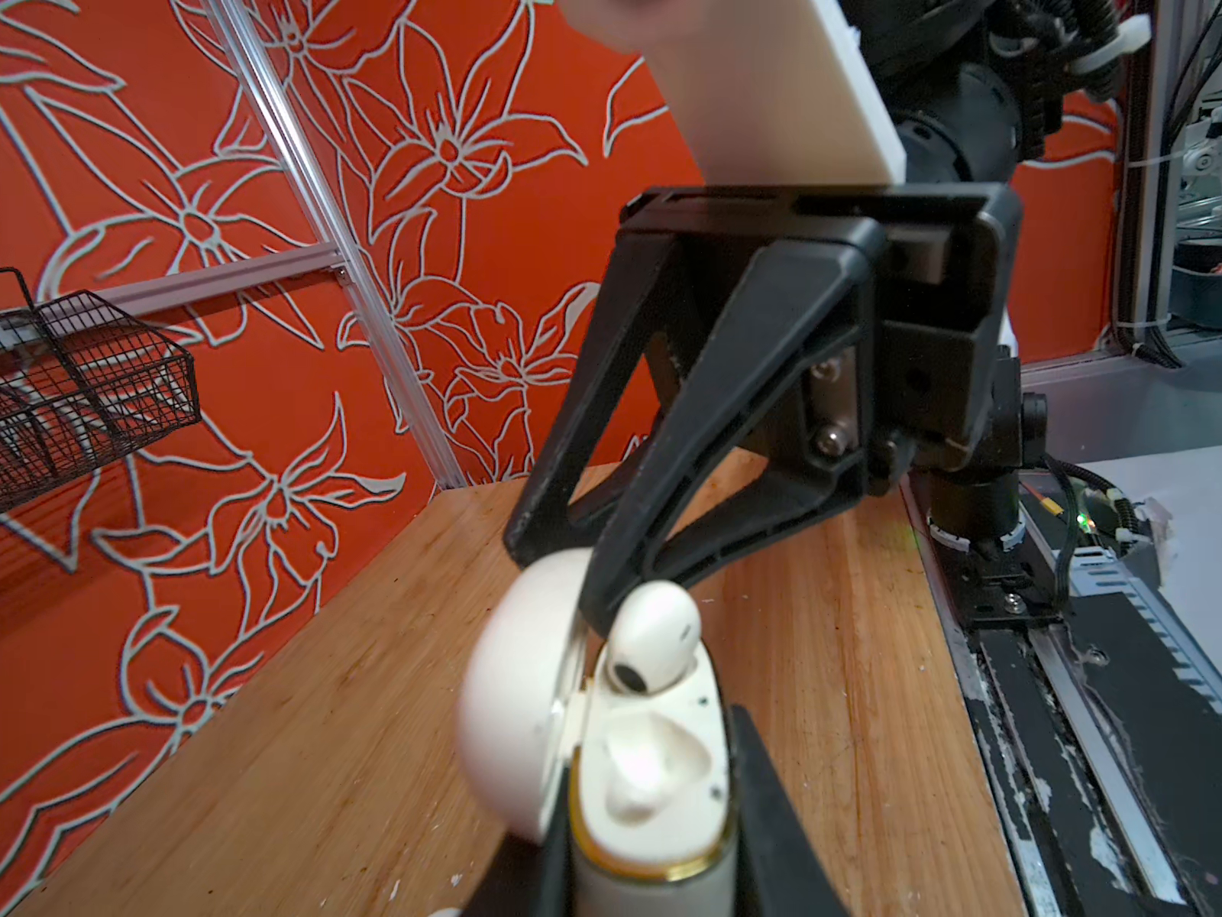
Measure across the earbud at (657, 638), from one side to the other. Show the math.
Physical size: about 1.5 cm
Edge pixels: (613, 624), (694, 651)
Size in the image = sqrt((694 - 613)^2 + (651 - 624)^2) = 85 px
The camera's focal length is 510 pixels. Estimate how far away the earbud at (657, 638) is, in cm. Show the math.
Distance from the camera = focal length * physical size / size in the image = 510 * 1.5 / 85 = 9.0 cm
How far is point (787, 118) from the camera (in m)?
0.106
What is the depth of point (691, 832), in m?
0.061
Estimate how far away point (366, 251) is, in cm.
81.3
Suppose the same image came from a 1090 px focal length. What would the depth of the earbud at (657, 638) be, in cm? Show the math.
Distance from the camera = focal length * physical size / size in the image = 1090 * 1.5 / 85 = 19.2 cm
